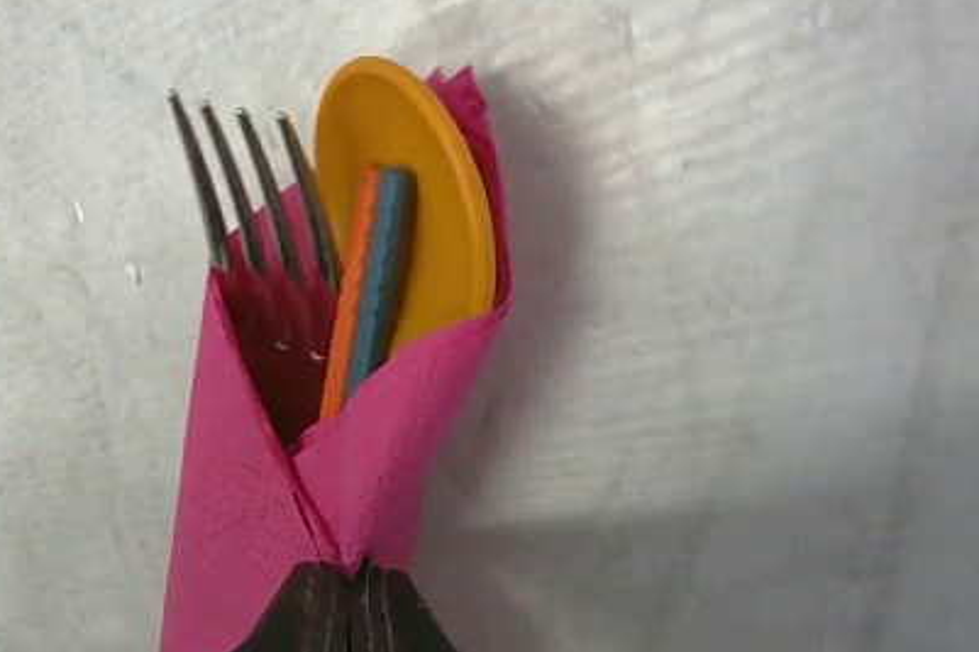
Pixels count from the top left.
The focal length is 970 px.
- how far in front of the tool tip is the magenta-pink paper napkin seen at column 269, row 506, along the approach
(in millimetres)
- 11 mm
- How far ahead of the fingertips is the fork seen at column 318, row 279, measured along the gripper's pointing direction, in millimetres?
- 39 mm
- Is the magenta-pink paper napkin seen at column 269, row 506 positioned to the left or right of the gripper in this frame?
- left
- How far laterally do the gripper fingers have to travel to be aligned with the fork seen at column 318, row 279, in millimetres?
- left 3 mm
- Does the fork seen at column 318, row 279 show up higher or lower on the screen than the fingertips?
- higher
